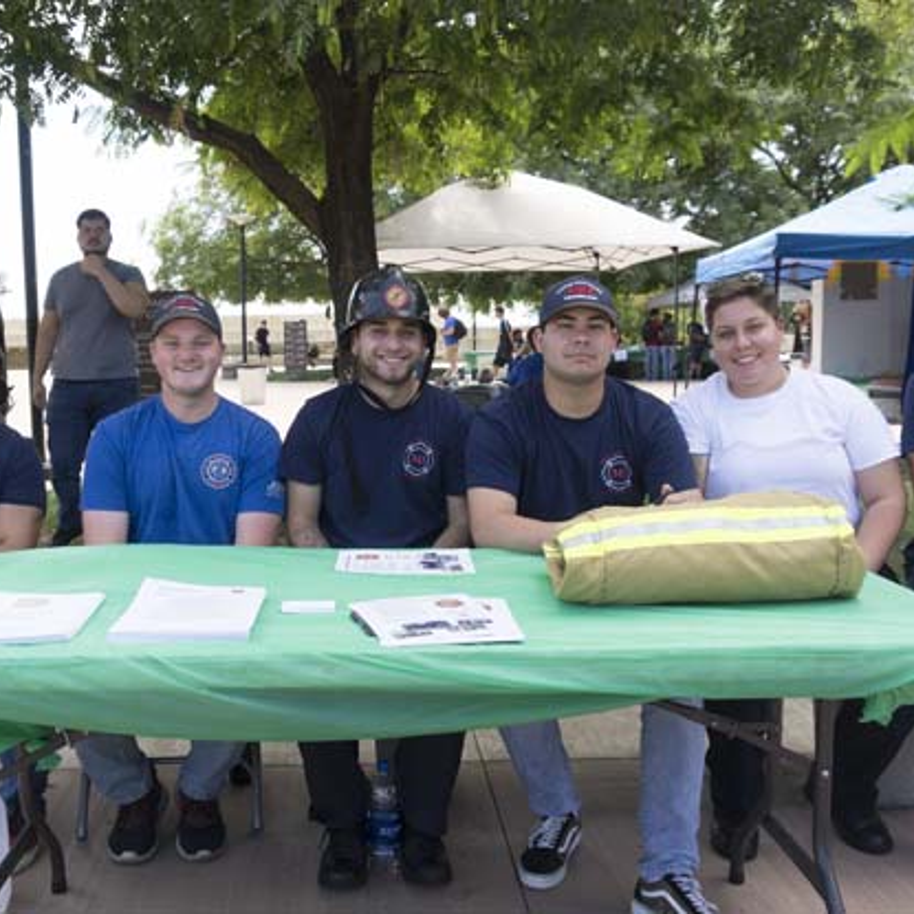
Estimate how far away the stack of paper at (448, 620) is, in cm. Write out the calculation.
Endpoints: (352, 619), (514, 615)
Physical size ≈ 32.5 cm
Apparent size = √((514 − 352)² + (619 − 615)²) = 162 px
Focal length ≈ 1040 px
Distance from the camera = focal length × physical size ÷ apparent size = 1040 × 32.5 ÷ 162 = 208.6 cm
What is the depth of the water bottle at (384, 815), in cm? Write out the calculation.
Endpoints: (384, 758), (384, 860)
Physical size ≈ 28.4 cm
Apparent size = 860 − 758 = 102 px
Distance from the camera = focal length × physical size ÷ apparent size = 1040 × 28.4 ÷ 102 = 289.6 cm
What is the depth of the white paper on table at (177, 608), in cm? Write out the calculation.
Endpoints: (124, 610), (261, 608)
Physical size ≈ 28.3 cm
Apparent size = √((261 − 124)² + (610 − 608)²) = 137 px
Distance from the camera = focal length × physical size ÷ apparent size = 1040 × 28.3 ÷ 137 = 214.8 cm
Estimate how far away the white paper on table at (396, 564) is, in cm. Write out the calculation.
Endpoints: (335, 562), (473, 562)
Physical size ≈ 35.2 cm
Apparent size = 473 − 335 = 138 px
Distance from the camera = focal length × physical size ÷ apparent size = 1040 × 35.2 ÷ 138 = 265.3 cm
